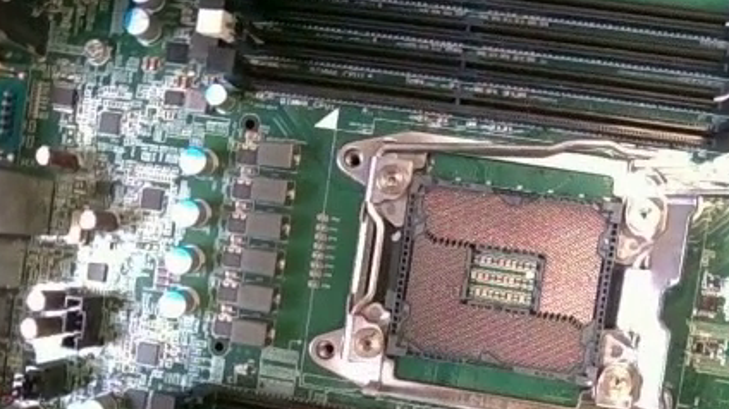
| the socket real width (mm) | 57 |
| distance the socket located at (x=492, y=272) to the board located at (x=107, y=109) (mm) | 125 |
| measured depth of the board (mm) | 204 |
